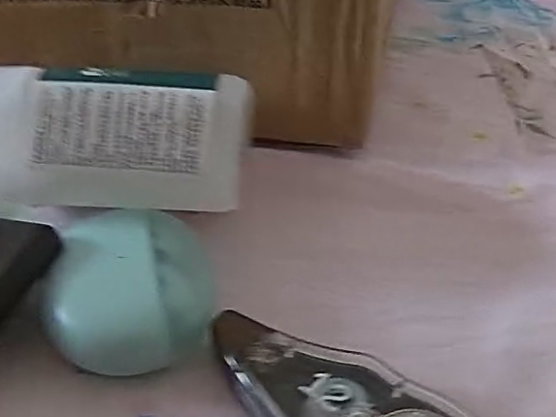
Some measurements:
Q1. To get to the mint-green case at (131, 306), what vertical direction in the photo does the open cardboard box at (131, 25) need to move in?
A1. Down.

Q2. Is the mint-green case at (131, 306) narrow enough to fit in a gripper that opens to 2cm?
A2. No.

Q3. In the picture, does the path from the white labelled bottle to the mint-green case at (131, 306) go down or up?
A3. Down.

